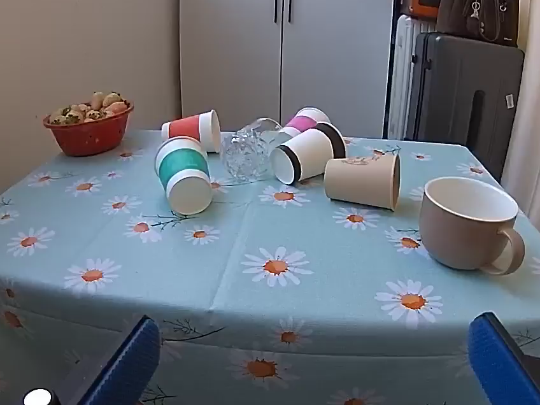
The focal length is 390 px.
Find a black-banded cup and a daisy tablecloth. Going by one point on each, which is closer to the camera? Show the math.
Black-banded cup: at (307, 154), depth ~ 53.5 cm
Daisy tablecloth: at (189, 274), depth ~ 36.1 cm
Depths: 36.1 < 53.5
Closer to the camera: daisy tablecloth
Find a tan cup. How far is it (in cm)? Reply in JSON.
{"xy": [362, 179], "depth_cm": 47.3}
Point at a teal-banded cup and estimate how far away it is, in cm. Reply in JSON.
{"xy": [184, 175], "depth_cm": 43.8}
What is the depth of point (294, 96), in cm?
182.7
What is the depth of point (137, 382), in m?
0.092
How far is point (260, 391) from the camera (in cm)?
35.9
